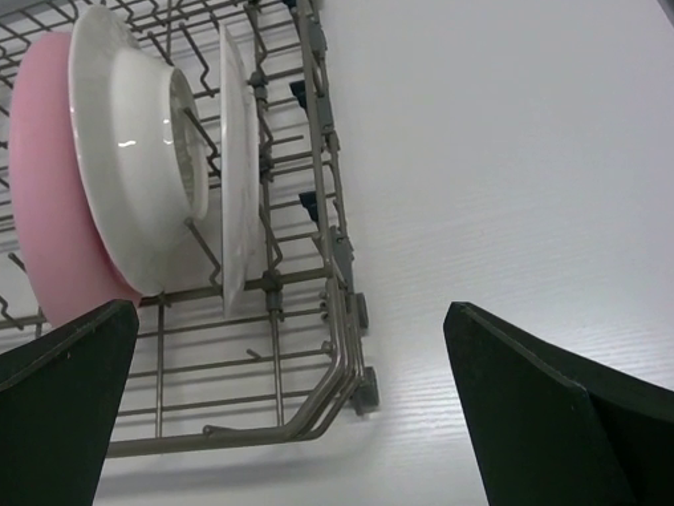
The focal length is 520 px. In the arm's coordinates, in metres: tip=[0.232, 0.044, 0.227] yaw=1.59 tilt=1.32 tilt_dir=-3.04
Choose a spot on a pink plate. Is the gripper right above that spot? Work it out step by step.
Pink plate: pixel (47, 226)
Spot straight below the gripper: (388, 416)
Error right in the image: about -0.145 m
Error up in the image: about 0.076 m
Image right, in the arm's axes = (cos(yaw), sin(yaw)) = (cos(1.59), sin(1.59)) = (-0.019, 1.000)
Image up, in the arm's axes = (-sin(yaw), cos(yaw)) = (-1.000, -0.019)
Move = error right * image right + error up * image up = -0.145 * (-0.019, 1.000) + 0.076 * (-1.000, -0.019) = (-0.073, -0.146) m
New position = tip + move = (0.232, 0.044) + (-0.073, -0.146) = (0.159, -0.102) m
Length of the move = sqrt((-0.073)^2 + (-0.146)^2) = 0.163 m
Lined up (within 0.02 m)? 0.163 >= 0.02, so no
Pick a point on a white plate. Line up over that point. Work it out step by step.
White plate: pixel (126, 140)
Spot straight below the gripper: (388, 416)
Error right in the image: about -0.110 m
Error up in the image: about 0.127 m
Image right, in the arm's axes = (cos(yaw), sin(yaw)) = (cos(1.59), sin(1.59)) = (-0.019, 1.000)
Image up, in the arm's axes = (-sin(yaw), cos(yaw)) = (-1.000, -0.019)
Move = error right * image right + error up * image up = -0.110 * (-0.019, 1.000) + 0.127 * (-1.000, -0.019) = (-0.125, -0.112) m
New position = tip + move = (0.232, 0.044) + (-0.125, -0.112) = (0.107, -0.068) m
Length of the move = sqrt((-0.125)^2 + (-0.112)^2) = 0.168 m
Lined up to begin with (within 0.02 m)? 0.168 >= 0.02, so no
